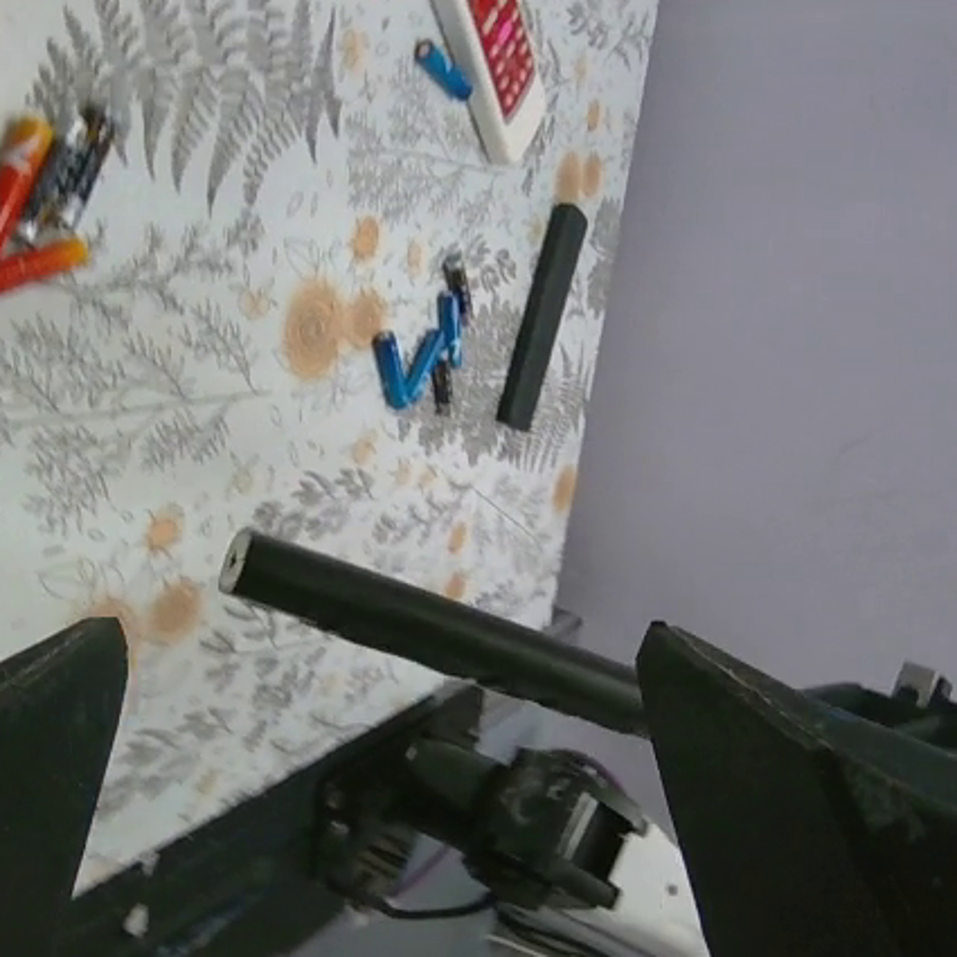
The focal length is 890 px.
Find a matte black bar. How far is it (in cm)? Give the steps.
Position in the image: (539, 314)
Opposite edges: (512, 428), (573, 203)
Span in the image = sqrt((573 - 512)**2 + (428 - 203)**2) = 233 px
Physical span ~ 15.4 cm
Distance = focal length * physical span / span in the image = 890 * 15.4 / 233 = 58.8 cm
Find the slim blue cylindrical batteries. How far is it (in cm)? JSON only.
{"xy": [419, 359], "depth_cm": 48.0}
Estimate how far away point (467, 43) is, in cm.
43.1
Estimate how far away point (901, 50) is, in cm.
61.4
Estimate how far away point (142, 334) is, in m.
0.324
